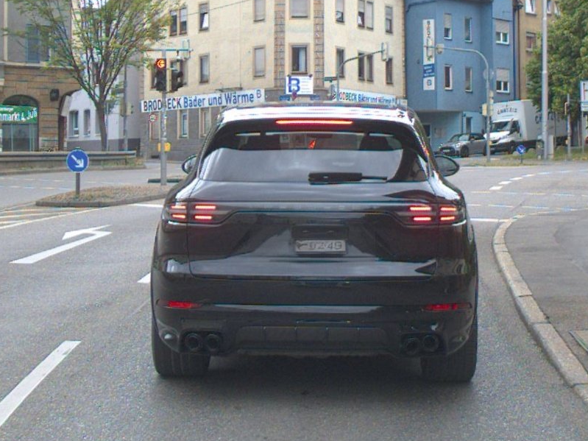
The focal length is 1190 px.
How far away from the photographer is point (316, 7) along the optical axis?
228 feet

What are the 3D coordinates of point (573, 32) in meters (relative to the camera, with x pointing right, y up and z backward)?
(15.66, 9.99, -65.96)

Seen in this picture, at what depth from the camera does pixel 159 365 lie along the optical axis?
754 cm

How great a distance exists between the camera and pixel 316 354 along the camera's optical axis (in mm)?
6809

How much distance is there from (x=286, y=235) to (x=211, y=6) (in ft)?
229

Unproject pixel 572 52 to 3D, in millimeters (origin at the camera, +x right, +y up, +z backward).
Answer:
(15651, 8981, -66179)

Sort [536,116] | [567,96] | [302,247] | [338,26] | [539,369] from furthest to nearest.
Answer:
[536,116], [338,26], [567,96], [539,369], [302,247]

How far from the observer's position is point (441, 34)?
78.7m

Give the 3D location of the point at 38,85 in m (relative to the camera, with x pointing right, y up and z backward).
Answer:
(-12.43, 6.26, -57.64)

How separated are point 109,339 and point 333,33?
63575 mm

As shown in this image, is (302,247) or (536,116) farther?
(536,116)

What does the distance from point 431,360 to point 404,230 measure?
81cm

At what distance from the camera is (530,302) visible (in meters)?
9.82

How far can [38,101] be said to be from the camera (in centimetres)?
5758

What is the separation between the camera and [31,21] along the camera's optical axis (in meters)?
57.3

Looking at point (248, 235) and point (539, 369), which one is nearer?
point (248, 235)

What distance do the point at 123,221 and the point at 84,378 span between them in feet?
38.0

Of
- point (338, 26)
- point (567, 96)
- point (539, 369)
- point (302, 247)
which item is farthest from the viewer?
point (338, 26)

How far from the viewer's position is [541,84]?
68451 millimetres

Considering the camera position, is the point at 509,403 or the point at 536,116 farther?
the point at 536,116

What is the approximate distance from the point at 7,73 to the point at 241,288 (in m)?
52.3

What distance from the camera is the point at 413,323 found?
21.6 ft

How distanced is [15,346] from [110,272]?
3.94 metres
